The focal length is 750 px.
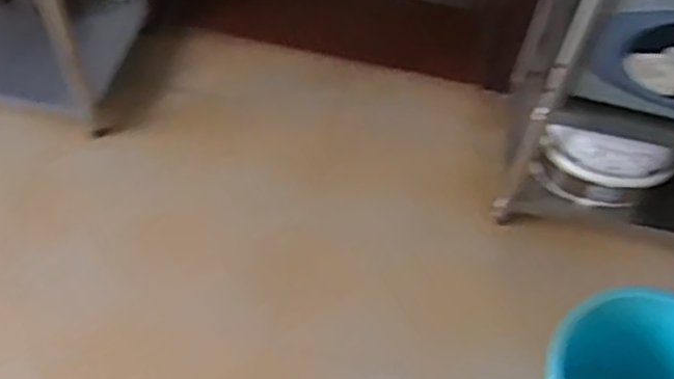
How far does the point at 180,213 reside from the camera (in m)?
1.847

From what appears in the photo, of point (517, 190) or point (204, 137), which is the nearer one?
point (517, 190)

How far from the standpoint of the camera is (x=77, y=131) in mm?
1874

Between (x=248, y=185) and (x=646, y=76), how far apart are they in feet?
3.101

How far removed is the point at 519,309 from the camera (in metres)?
1.680

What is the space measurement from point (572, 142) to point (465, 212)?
12.42 inches

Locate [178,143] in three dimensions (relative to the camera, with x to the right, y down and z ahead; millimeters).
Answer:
(-396, -112, 1860)

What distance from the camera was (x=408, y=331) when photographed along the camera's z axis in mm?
1650

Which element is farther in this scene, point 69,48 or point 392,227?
point 392,227

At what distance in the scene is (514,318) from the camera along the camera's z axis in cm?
167.7

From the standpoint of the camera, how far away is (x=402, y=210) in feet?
5.740

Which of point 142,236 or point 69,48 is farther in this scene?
point 142,236

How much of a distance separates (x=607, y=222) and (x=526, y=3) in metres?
0.800

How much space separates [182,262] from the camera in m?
1.825

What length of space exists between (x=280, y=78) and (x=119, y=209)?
0.512 meters

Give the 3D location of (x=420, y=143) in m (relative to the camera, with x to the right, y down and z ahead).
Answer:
(0.193, -0.106, 1.756)

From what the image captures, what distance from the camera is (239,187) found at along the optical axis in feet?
6.046

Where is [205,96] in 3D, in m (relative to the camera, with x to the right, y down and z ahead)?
(-0.330, -0.232, 1.870)

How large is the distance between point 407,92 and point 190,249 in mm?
650

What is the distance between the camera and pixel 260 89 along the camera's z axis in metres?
1.848

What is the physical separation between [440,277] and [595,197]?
385 millimetres
